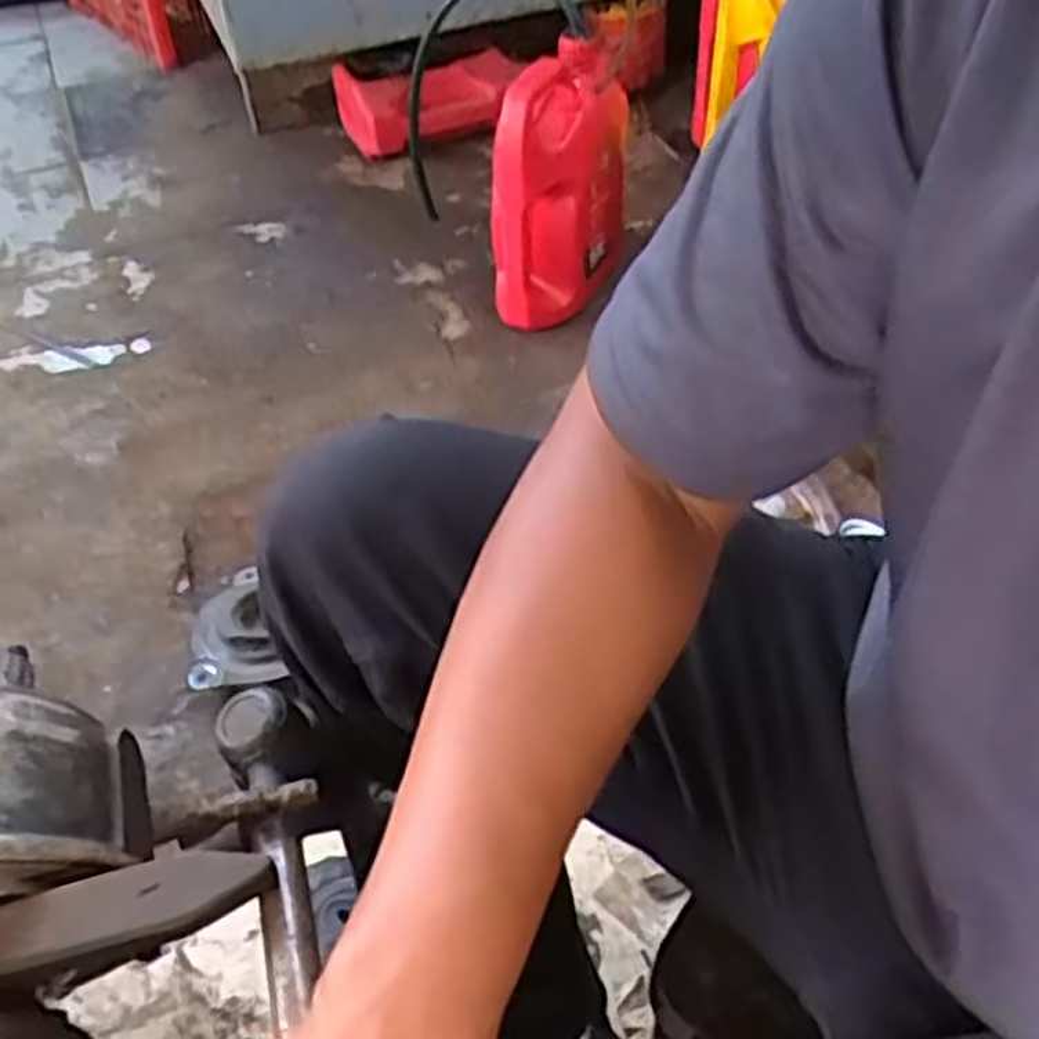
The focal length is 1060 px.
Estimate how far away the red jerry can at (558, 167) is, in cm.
116.4
